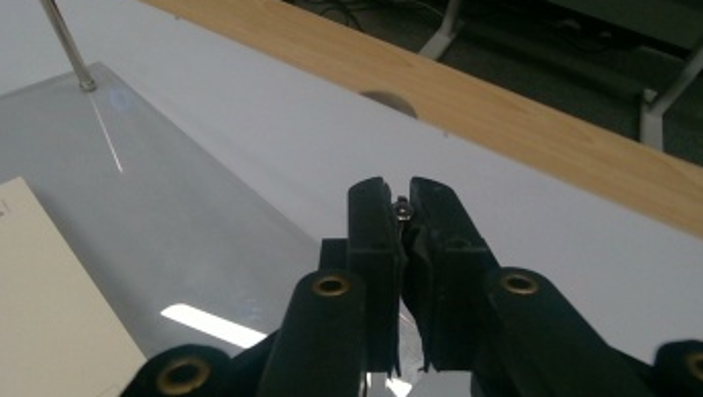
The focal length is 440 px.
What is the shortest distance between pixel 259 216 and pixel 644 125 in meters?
1.604

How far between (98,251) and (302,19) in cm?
25.8

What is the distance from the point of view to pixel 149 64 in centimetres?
27.1

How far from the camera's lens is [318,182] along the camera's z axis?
232 millimetres

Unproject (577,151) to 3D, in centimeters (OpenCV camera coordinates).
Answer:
(16.0, -3.3, 30.8)

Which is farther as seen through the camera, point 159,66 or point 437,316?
point 159,66

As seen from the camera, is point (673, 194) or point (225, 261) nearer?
point (225, 261)

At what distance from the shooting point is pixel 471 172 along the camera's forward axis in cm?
25.3

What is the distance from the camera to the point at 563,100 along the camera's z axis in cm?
150.0

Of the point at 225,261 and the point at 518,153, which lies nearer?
the point at 225,261

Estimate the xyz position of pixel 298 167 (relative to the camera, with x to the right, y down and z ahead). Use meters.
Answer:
(-0.028, -0.016, 0.235)

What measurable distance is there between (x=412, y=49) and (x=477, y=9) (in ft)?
1.604

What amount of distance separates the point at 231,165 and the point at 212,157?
0.011 meters

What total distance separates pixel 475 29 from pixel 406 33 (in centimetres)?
31.0

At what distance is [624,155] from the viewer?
313mm

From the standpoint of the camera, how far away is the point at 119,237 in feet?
0.640

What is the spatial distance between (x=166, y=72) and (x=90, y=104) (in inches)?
1.87

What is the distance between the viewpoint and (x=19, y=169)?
20.8 centimetres

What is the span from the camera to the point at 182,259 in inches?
7.59

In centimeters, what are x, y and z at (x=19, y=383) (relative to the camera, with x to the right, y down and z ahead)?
(-11.4, 6.4, 15.5)

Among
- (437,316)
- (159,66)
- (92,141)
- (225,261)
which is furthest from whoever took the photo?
(159,66)

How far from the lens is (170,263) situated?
0.627 ft

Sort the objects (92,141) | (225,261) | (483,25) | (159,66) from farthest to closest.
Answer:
(483,25), (159,66), (92,141), (225,261)
